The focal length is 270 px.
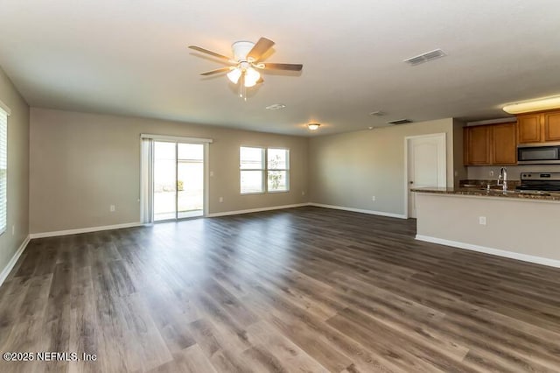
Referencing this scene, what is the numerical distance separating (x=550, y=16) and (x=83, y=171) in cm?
711

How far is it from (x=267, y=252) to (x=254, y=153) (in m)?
4.68

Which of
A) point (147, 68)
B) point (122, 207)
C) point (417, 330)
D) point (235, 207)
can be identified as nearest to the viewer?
point (417, 330)

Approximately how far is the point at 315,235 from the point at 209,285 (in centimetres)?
271

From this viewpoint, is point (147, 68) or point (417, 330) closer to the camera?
point (417, 330)

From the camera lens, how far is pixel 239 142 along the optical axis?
7793mm

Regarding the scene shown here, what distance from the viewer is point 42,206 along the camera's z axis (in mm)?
5070

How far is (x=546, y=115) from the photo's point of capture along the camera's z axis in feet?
16.9

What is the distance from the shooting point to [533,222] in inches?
145

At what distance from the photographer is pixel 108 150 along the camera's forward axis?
5.73 metres

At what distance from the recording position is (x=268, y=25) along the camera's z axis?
2230 millimetres

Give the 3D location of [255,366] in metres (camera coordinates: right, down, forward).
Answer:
(-0.16, 1.16, 1.72)

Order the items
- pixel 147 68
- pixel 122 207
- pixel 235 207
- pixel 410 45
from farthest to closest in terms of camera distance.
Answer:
1. pixel 235 207
2. pixel 122 207
3. pixel 147 68
4. pixel 410 45

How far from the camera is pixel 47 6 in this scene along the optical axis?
196 centimetres

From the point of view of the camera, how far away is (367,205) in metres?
7.86

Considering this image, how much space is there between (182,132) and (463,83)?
19.1 ft

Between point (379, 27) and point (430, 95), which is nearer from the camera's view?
point (379, 27)

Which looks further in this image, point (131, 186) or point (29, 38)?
point (131, 186)

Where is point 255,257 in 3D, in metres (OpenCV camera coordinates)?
(-0.36, 1.04, 3.87)

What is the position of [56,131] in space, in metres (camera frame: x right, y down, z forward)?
(-4.36, -1.07, 5.19)

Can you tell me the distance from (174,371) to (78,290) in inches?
73.7

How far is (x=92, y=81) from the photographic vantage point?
360cm

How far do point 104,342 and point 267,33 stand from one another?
2.79 m
